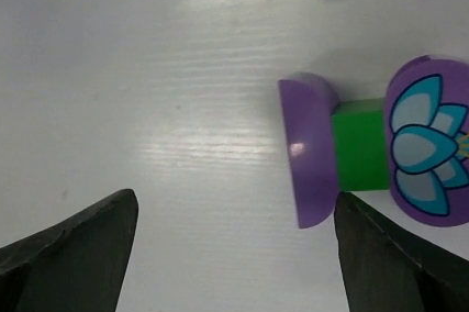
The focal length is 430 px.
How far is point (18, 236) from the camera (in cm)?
28.8
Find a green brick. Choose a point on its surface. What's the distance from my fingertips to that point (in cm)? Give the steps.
Where the fingertips would meet: at (233, 203), depth ≈ 14.9 cm
Green brick: at (358, 124), depth ≈ 16.6 cm
Forward = object depth − fingertip depth = 16.6 − 14.9 = 1.7 cm
Right of the fingertips ≈ 4.7 cm
Down from the fingertips ≈ -2.8 cm
Distance = √(forward² + right² + down²) = √(1.7² + 4.7² + (-2.8)²) = 5.7 cm
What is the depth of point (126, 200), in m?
0.14
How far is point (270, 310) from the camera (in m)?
0.24
